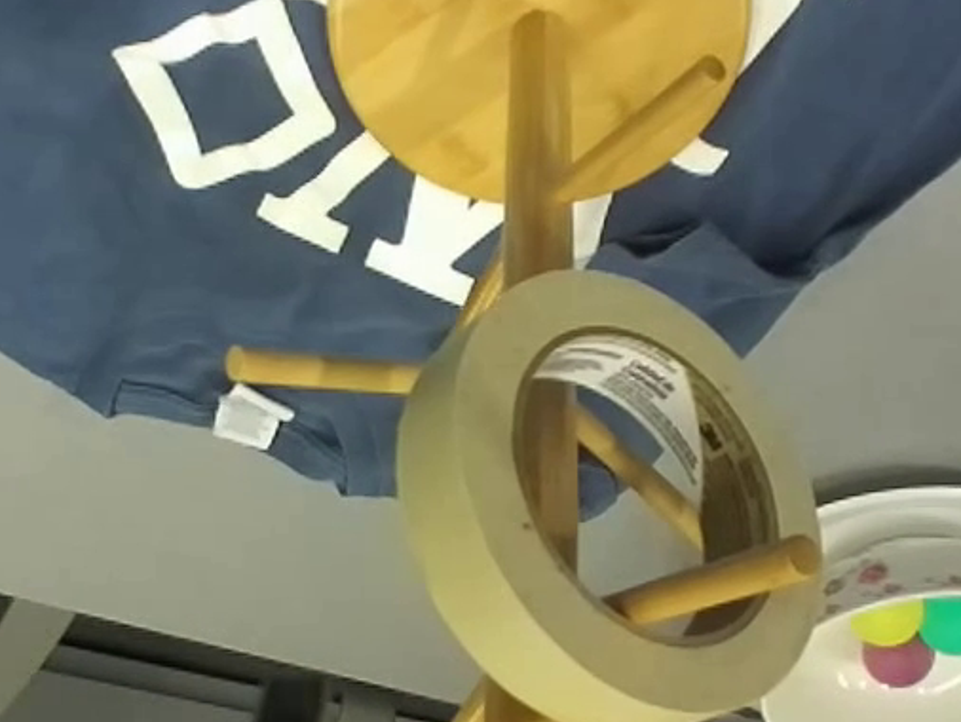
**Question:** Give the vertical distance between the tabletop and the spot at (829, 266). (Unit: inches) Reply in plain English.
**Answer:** Its height is 0.7 in.

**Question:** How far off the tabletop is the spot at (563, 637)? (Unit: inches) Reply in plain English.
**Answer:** Its height is 13.4 in.

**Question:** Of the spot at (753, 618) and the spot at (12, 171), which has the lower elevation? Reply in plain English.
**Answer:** The spot at (12, 171) is lower.

